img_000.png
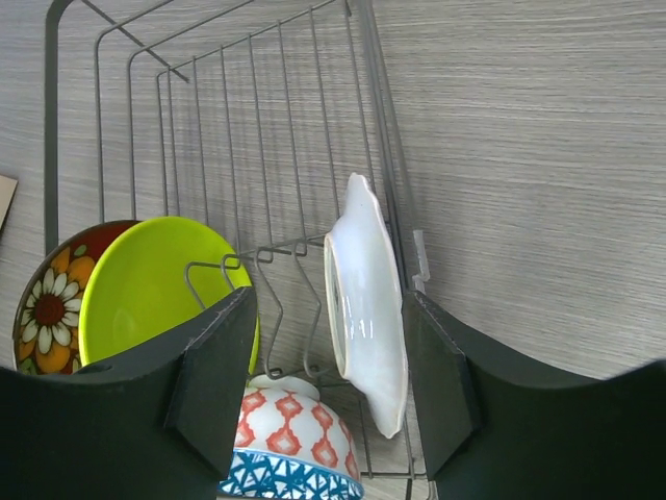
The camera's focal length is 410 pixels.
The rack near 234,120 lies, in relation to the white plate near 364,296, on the left side of it in the image.
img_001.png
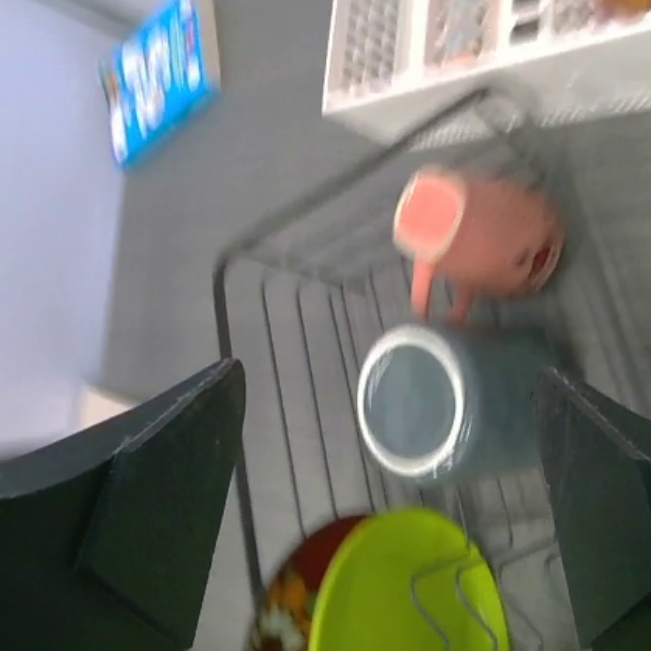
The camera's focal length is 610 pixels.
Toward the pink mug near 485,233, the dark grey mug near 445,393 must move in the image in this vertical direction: up.
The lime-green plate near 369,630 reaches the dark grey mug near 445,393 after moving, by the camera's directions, 1.5 inches to the right, 4.8 inches up and 0.5 inches back.
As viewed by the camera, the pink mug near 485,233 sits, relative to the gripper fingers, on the right.
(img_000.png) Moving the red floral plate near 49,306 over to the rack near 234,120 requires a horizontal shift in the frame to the right.
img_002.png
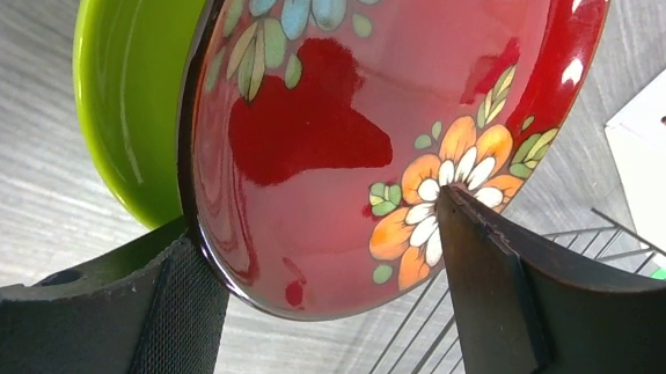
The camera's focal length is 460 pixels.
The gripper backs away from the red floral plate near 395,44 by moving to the left.
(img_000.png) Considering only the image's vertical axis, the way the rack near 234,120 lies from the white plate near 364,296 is up.
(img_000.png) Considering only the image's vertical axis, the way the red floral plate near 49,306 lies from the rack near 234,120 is down.
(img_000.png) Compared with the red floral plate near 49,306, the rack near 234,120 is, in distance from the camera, farther.
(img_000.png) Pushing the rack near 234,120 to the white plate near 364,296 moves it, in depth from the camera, closer
